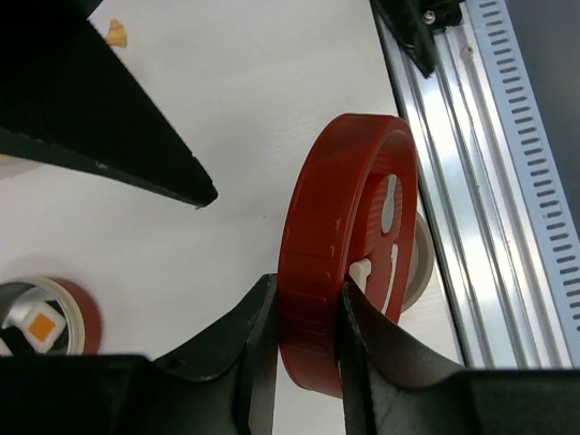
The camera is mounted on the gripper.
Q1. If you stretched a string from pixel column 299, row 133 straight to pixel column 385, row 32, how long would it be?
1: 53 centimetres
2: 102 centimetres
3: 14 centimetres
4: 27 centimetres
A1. 3

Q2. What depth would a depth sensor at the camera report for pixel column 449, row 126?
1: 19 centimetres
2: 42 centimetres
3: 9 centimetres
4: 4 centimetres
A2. 2

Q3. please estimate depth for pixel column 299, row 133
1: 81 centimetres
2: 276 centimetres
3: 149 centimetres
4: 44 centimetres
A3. 4

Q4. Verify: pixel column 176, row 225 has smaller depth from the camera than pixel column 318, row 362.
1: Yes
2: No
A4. 2

